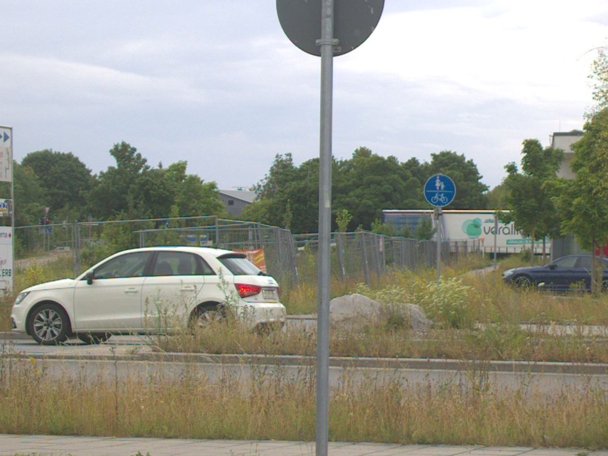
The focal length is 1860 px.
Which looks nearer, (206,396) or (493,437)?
(493,437)

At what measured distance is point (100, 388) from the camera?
51.0 ft

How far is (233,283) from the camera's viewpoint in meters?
25.7

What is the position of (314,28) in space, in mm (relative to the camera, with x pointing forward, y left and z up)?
(9291, -50, 990)

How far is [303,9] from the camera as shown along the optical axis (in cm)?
933

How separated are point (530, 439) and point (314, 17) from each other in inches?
173

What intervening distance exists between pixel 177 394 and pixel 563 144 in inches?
2219

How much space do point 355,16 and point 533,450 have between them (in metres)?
4.20

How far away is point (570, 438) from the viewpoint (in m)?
12.4

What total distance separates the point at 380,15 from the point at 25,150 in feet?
78.0

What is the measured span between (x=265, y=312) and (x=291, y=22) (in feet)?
44.5

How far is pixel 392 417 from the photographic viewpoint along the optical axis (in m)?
13.2

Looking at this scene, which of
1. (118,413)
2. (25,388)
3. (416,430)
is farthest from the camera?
(25,388)

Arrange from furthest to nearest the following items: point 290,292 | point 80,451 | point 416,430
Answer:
point 290,292
point 416,430
point 80,451

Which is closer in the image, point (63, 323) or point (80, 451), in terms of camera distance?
point (80, 451)

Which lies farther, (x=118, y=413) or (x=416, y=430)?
(x=118, y=413)

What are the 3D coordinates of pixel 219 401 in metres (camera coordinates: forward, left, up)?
(13.65, 0.62, -1.27)

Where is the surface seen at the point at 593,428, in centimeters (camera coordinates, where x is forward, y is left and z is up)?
(1248, -194, -134)

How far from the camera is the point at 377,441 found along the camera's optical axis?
508 inches

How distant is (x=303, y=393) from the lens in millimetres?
13615

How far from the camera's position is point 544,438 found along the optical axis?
12.6 m

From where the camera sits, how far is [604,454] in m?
12.2

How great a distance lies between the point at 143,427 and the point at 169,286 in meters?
12.4
